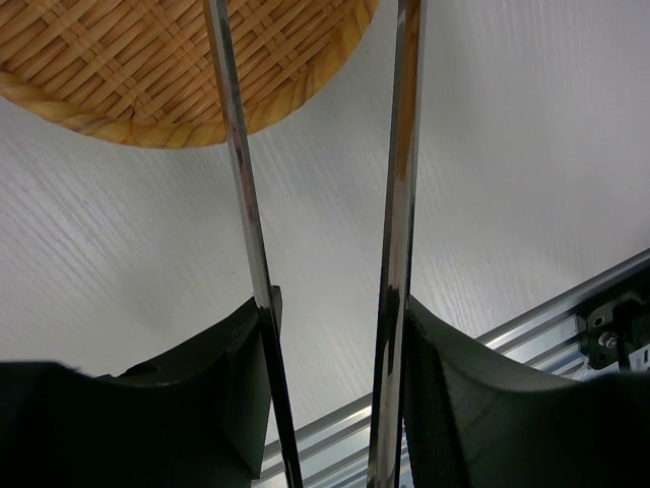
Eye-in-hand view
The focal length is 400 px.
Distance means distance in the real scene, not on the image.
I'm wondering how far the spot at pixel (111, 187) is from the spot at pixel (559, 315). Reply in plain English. Straight-line distance, the spot at pixel (559, 315) to the spot at pixel (111, 187): 11.9 inches.
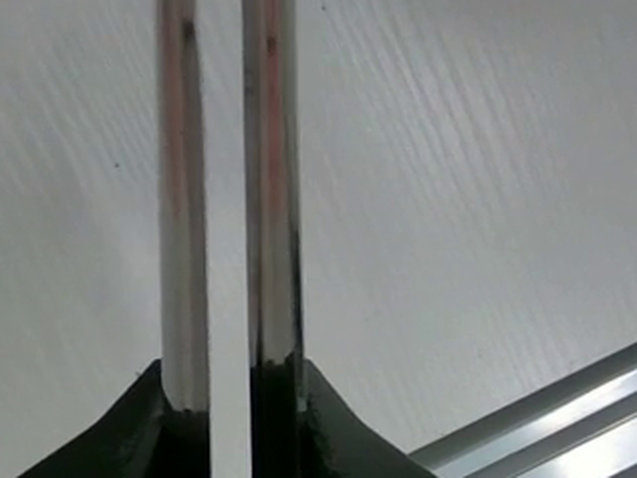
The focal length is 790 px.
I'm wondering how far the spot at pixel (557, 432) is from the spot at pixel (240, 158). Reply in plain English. Straight-line distance, the spot at pixel (240, 158) to the spot at pixel (557, 432): 5.9 inches.
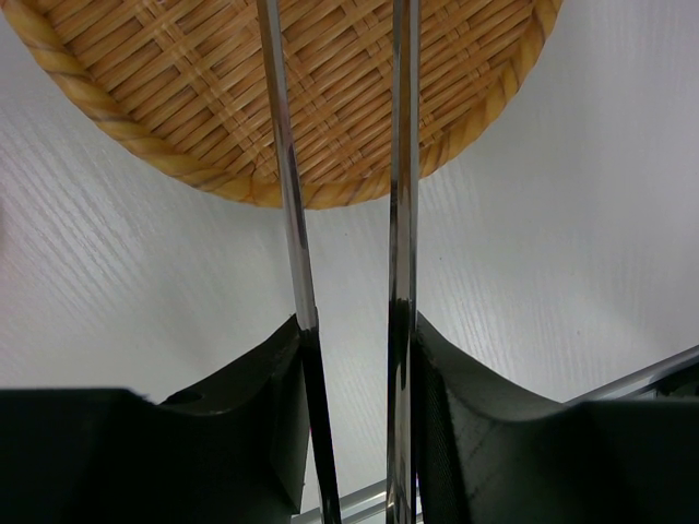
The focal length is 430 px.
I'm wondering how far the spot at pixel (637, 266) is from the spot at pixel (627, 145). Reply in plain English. Straight-line distance, the spot at pixel (627, 145) to the spot at pixel (637, 266): 3.0 inches.
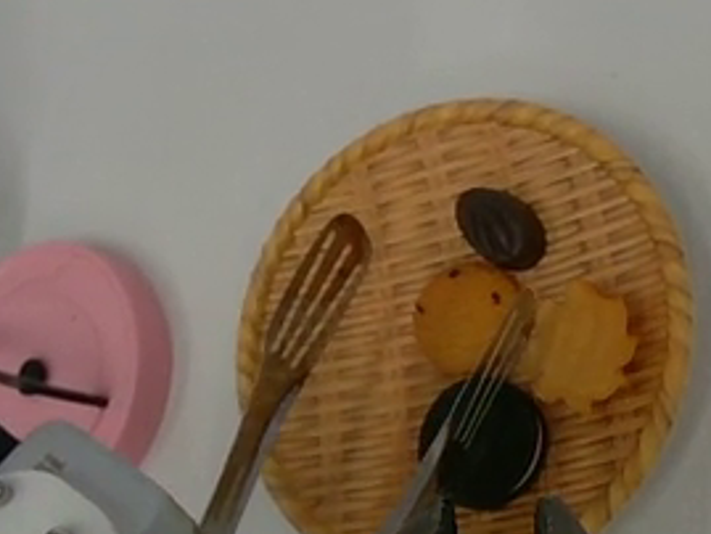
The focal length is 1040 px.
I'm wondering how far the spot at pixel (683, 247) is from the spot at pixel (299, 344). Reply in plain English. Straight-line distance, the spot at pixel (299, 344) to the spot at pixel (683, 247): 5.9 inches.
